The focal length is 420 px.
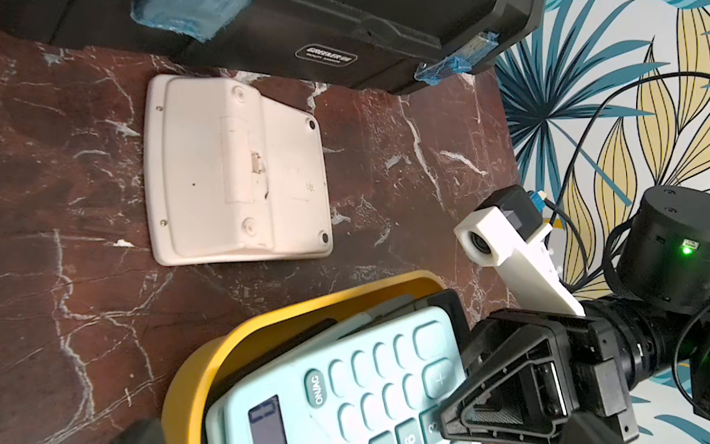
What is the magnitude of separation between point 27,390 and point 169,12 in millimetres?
185

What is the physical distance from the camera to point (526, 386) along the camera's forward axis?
0.833ft

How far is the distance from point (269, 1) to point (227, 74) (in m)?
0.120

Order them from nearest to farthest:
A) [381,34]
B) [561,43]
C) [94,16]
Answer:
[94,16], [381,34], [561,43]

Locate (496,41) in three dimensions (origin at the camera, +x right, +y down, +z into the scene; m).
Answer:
(0.131, -0.157, 0.376)

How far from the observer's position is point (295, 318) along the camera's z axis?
0.844 ft

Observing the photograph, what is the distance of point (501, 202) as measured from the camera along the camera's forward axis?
0.860ft

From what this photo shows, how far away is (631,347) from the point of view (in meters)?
0.268

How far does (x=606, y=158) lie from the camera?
688 mm

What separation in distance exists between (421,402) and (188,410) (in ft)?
0.455

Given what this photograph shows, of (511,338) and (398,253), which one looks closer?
(511,338)

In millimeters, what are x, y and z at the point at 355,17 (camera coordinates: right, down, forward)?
(0, -126, 267)

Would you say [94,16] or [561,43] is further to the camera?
[561,43]

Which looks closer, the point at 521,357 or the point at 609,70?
the point at 521,357

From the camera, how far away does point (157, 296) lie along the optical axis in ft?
0.850

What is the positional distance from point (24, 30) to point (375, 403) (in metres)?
0.270

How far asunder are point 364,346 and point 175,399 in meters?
0.104

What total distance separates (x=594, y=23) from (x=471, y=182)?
38.0 cm

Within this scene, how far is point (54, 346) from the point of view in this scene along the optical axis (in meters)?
0.218

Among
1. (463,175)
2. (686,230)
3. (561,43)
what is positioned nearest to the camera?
(686,230)

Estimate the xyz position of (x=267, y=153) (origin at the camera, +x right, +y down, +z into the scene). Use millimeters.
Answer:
(-64, -48, 305)

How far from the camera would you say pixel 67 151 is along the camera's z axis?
9.36 inches

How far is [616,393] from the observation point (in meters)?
0.238
